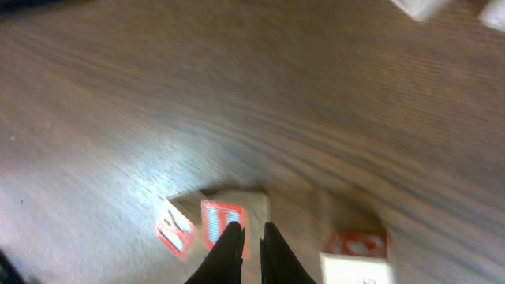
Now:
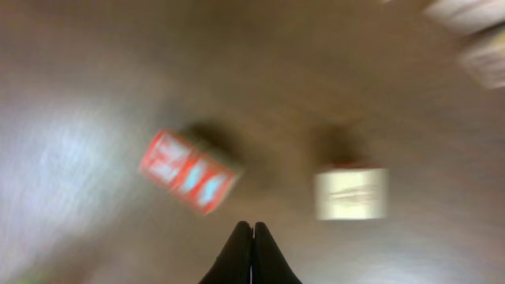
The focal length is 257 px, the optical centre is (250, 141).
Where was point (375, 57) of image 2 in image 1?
[404, 103]
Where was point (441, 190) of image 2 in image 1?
out of view
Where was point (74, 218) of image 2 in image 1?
[117, 262]
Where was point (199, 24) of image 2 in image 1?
[206, 81]
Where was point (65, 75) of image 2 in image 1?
[108, 134]
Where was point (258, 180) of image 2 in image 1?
hidden
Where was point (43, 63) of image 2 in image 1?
[95, 124]
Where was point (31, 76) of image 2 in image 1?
[88, 136]
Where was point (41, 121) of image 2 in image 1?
[94, 174]
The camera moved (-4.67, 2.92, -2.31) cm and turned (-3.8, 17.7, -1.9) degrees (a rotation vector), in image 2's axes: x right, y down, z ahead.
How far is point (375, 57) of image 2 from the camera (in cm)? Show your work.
In image 1: (404, 103)
Lens distortion: small
With the camera's turn undone = (404, 103) rotated by (3.8, -17.7, 1.9) degrees = (313, 94)
Shift in x = 313 - 375 = -62 px
Pixels from centre = 313 - 250 = 63 px
Depth = (focal length * move right - pixels from centre * move ahead) / shift = (257 * (-4.67) - 63 * (-2.31)) / (-62) = (-1200.19 - (-145.53)) / (-62) = -1054.66 / (-62) = 17.0 cm
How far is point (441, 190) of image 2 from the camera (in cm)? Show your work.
In image 1: out of view, so can't triangulate
Depth by eye ≈ 16.9 cm
